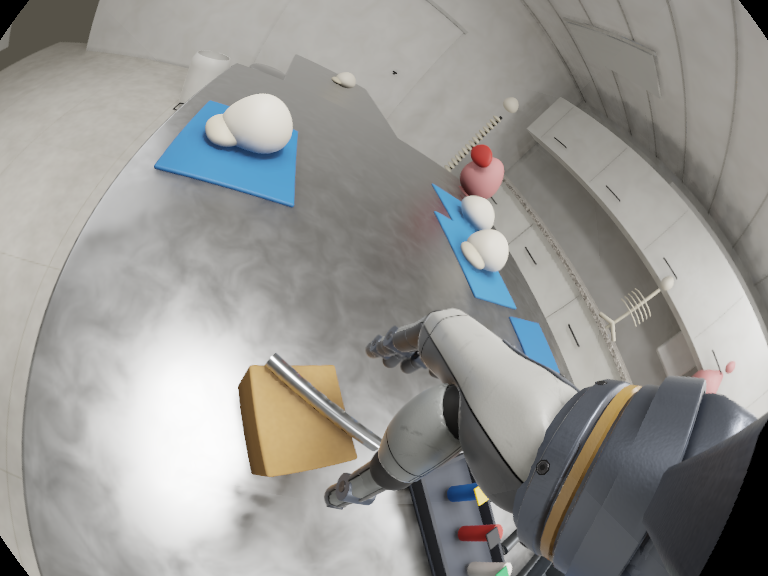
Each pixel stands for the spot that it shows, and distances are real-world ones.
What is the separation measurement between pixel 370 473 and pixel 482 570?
13.97 inches

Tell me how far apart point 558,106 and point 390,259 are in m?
4.390

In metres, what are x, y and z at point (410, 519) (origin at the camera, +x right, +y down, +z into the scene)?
(0.035, 0.304, 0.271)

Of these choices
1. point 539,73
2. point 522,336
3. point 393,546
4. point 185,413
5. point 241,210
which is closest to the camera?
point 185,413

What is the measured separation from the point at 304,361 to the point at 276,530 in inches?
8.26

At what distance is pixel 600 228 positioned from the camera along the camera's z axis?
125.63 inches

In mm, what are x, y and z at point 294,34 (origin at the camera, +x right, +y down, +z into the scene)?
(-1064, -3013, 2162)

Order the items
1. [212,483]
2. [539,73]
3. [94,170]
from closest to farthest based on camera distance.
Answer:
[212,483], [94,170], [539,73]

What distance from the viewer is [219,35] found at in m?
1.867

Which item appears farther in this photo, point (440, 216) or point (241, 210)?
point (440, 216)

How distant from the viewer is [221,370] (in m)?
0.257

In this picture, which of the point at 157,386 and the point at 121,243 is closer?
the point at 157,386

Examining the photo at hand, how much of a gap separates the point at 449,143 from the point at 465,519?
4756 millimetres

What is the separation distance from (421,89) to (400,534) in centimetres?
432.8

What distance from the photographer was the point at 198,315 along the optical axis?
0.892 ft

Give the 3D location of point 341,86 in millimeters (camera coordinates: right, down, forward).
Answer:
(-325, -1540, 1698)

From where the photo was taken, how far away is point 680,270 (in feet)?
5.301

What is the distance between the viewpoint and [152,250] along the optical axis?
26.6 centimetres

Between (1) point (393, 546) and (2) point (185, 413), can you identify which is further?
(1) point (393, 546)

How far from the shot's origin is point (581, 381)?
2.266 metres

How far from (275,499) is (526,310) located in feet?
3.396

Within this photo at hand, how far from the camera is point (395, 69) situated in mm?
2842

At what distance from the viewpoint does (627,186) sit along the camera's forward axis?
7.075 feet
